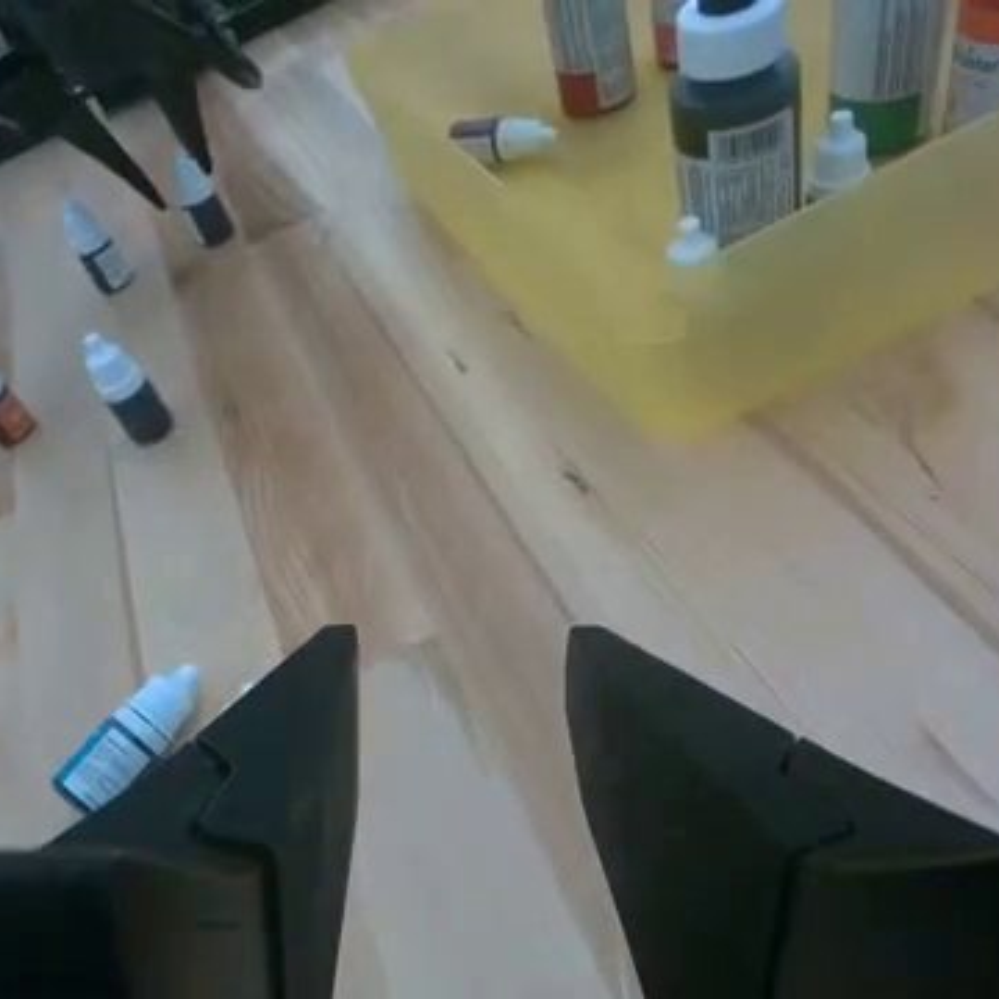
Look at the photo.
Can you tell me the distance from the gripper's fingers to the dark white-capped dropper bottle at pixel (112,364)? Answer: About 10.3 in.
